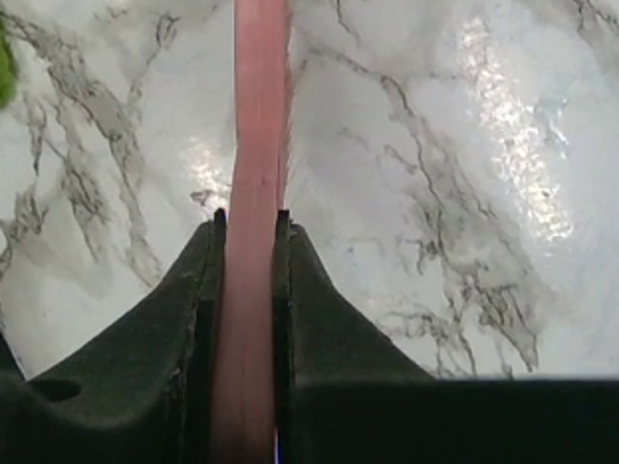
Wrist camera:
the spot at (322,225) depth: 31.9 centimeters.
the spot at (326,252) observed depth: 32.3 centimeters.
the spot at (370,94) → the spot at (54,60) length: 12.7 centimeters.
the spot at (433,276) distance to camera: 32.3 centimeters.
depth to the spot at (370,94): 30.1 centimeters.
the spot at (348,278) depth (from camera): 32.6 centimeters.
